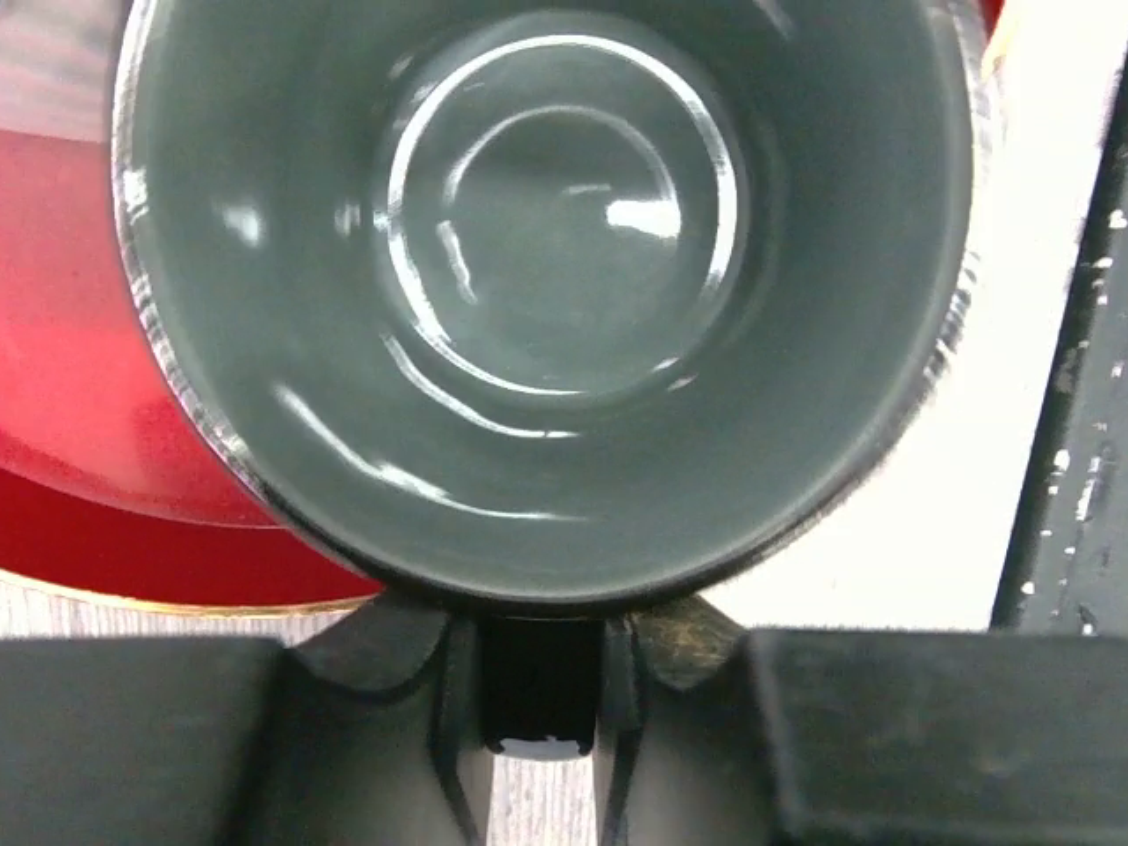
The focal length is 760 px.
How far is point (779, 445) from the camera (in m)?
0.10
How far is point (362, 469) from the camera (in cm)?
9.6
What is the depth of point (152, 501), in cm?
17.7
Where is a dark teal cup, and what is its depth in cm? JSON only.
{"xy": [547, 245], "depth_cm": 13.3}
